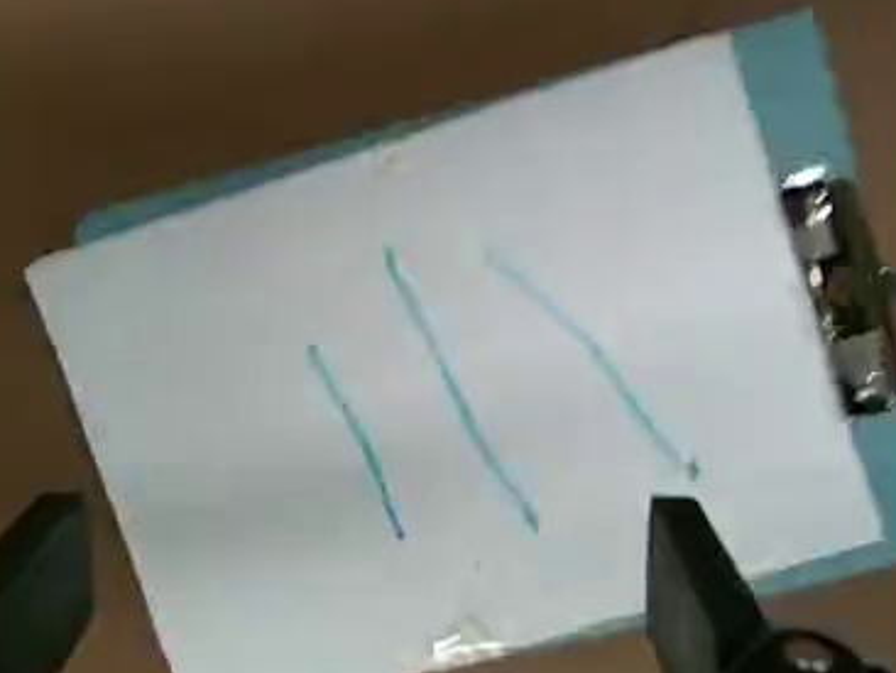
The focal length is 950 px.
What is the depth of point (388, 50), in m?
0.38
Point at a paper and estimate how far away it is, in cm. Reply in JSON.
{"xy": [390, 385], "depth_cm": 38.9}
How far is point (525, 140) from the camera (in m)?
0.38
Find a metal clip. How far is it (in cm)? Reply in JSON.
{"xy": [853, 287], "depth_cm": 36.9}
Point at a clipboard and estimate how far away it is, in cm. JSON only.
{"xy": [782, 59], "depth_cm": 37.0}
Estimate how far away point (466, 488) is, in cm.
38.9
